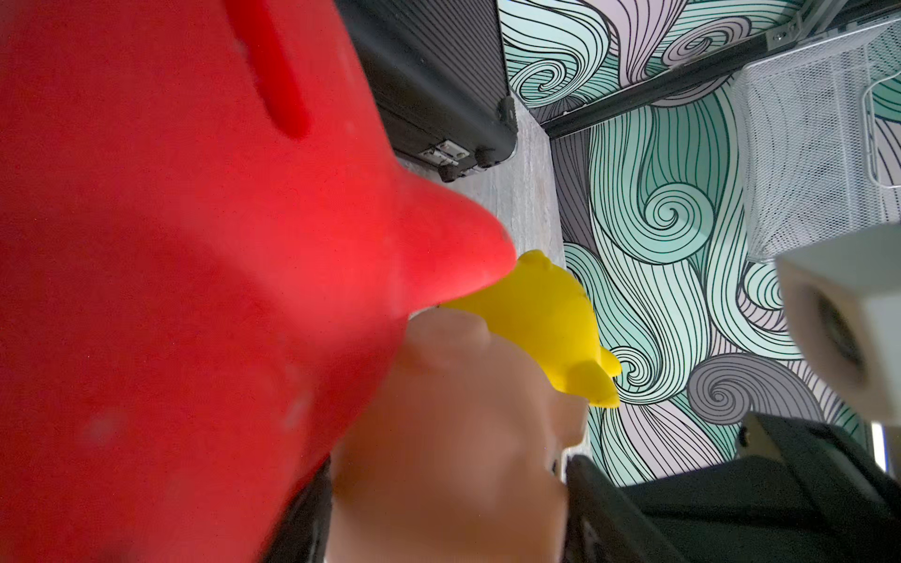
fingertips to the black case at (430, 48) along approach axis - 12 cm
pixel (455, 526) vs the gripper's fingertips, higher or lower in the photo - lower
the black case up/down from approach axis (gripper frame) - 12 cm up
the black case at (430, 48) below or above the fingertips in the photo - above
